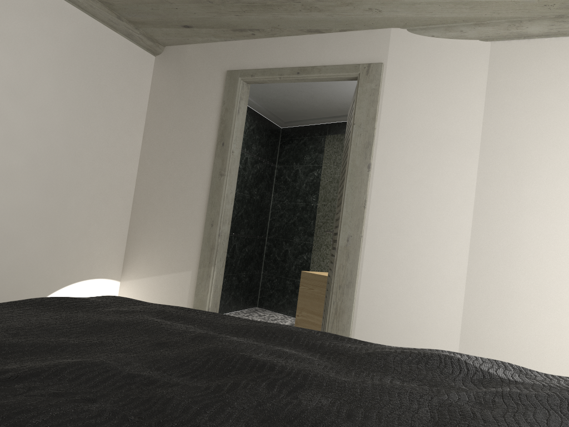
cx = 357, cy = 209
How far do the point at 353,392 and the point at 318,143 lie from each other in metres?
6.08

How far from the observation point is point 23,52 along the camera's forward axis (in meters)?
3.40

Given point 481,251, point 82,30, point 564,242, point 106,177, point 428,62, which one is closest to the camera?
point 564,242

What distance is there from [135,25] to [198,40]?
53 cm

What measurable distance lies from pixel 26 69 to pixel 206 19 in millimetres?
1341

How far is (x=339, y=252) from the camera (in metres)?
3.63

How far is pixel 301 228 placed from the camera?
23.0ft

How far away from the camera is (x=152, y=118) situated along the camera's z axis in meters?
4.61

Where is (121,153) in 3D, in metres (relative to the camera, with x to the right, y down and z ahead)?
(-2.13, -0.51, 4.39)

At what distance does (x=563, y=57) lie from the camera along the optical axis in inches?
128

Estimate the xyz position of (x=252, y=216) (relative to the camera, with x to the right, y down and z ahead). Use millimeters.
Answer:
(-1506, 96, 6976)

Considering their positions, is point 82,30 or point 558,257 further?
point 82,30

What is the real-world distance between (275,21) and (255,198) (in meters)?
3.54

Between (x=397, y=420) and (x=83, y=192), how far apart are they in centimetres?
387

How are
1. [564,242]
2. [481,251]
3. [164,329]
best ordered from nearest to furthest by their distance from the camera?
[164,329], [564,242], [481,251]

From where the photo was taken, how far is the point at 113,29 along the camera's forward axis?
163 inches

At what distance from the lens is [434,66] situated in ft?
11.7

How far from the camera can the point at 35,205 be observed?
3607 millimetres

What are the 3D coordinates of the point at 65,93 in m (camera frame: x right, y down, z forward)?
(-2.26, -0.90, 3.76)

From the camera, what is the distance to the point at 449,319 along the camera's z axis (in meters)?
3.36

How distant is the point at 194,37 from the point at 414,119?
2214 millimetres

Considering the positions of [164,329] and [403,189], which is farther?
[403,189]

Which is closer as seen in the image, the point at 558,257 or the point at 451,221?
the point at 558,257
